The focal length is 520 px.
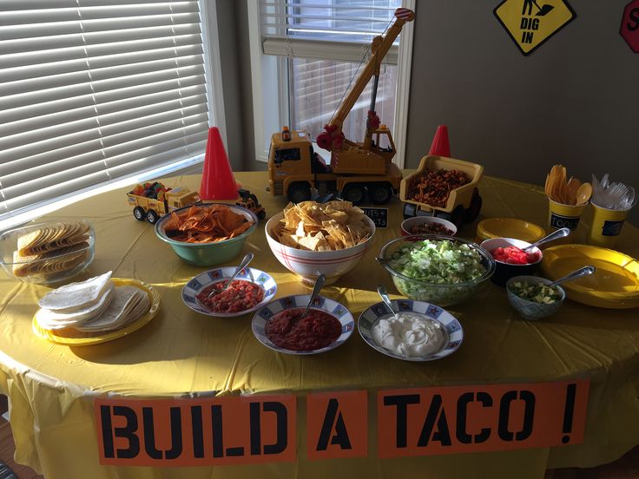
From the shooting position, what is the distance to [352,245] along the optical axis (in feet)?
4.32

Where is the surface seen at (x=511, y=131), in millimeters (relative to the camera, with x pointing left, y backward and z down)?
(-922, -2512, -518)

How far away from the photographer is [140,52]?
2.80m

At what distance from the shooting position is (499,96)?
2.47m

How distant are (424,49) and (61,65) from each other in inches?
67.6

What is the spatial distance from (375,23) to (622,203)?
1.64m

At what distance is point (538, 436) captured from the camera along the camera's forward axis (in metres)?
1.11

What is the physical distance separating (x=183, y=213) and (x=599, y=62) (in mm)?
1842

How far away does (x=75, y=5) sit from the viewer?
95.3 inches

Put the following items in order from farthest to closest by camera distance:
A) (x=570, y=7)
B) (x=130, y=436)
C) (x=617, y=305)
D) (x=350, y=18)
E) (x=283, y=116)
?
(x=283, y=116)
(x=350, y=18)
(x=570, y=7)
(x=617, y=305)
(x=130, y=436)

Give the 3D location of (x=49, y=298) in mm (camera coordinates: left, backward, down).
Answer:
(617, -1199, 136)

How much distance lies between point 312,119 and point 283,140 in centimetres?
135

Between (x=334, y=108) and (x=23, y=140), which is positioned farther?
(x=334, y=108)

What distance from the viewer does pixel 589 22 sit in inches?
85.8

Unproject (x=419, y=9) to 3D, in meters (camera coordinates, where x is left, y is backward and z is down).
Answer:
(-0.47, -2.48, -1.09)

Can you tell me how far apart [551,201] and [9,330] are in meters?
1.51

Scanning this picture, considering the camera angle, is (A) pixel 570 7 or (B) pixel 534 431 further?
(A) pixel 570 7

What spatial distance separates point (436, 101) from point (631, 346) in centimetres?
175

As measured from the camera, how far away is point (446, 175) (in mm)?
1779

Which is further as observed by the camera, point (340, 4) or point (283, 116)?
point (283, 116)

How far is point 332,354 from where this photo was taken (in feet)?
3.71

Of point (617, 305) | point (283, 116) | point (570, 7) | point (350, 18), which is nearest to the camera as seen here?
point (617, 305)

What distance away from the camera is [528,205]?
6.22 ft
